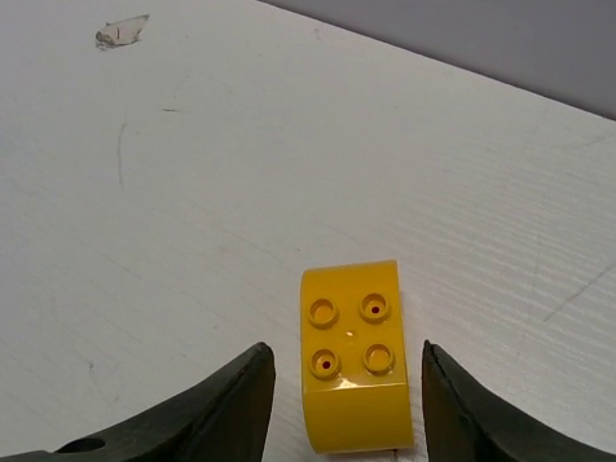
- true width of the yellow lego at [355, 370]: 3.1 centimeters
